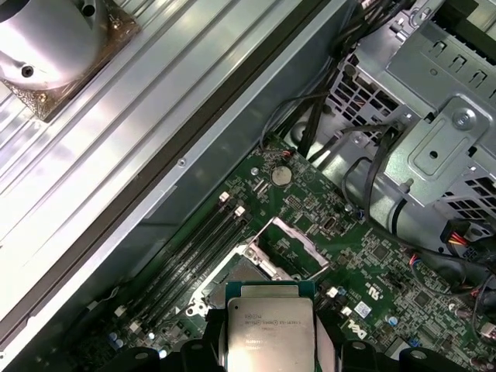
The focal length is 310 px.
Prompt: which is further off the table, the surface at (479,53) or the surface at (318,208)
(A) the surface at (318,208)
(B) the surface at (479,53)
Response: B

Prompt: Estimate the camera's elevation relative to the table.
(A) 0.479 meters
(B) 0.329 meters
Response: B

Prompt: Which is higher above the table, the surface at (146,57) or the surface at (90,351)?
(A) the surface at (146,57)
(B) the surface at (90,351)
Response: B

